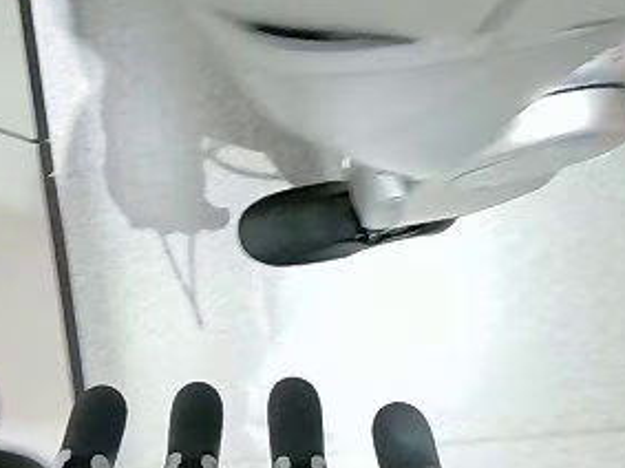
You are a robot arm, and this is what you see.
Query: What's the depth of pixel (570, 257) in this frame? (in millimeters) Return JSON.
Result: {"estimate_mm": 539}
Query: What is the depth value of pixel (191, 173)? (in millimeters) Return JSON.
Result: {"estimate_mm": 504}
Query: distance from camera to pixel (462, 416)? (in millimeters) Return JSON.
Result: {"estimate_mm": 522}
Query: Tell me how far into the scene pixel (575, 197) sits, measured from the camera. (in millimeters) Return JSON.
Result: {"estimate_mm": 542}
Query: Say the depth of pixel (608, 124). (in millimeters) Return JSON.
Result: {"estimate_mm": 269}
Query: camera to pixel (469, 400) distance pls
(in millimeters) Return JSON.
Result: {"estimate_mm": 523}
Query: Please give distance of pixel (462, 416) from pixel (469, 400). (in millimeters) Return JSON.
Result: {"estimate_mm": 13}
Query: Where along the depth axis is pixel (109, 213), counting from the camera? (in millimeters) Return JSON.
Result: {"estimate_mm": 498}
